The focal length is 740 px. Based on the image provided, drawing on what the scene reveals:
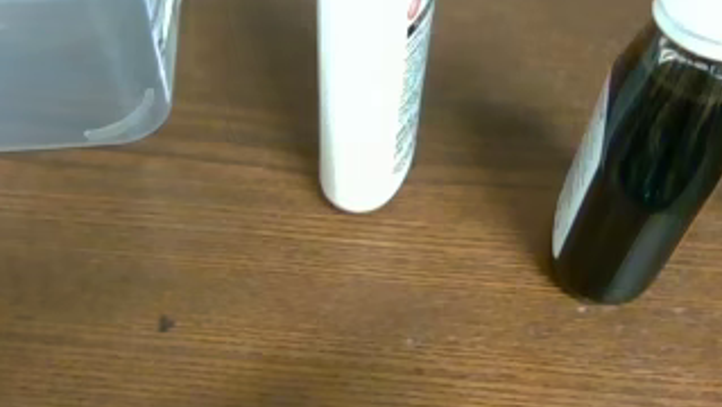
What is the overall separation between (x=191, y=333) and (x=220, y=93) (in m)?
0.10

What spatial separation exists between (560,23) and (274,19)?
4.73 inches

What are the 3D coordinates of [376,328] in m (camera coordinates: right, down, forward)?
(0.005, 0.039, 0.222)

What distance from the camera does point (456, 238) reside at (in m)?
0.24

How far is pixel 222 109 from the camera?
0.28 metres

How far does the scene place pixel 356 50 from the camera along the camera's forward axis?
195 mm

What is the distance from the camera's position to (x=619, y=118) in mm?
185

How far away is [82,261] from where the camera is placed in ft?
0.77

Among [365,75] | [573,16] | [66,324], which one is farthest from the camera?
[573,16]

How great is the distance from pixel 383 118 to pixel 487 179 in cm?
6.2

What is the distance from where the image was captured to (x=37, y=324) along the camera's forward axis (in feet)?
0.72

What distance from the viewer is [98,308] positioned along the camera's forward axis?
22.5cm

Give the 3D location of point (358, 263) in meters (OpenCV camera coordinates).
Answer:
(-0.001, 0.020, 0.237)

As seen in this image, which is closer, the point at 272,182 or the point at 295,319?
the point at 295,319

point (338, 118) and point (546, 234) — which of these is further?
point (546, 234)

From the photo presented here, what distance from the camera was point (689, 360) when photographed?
21.8 centimetres
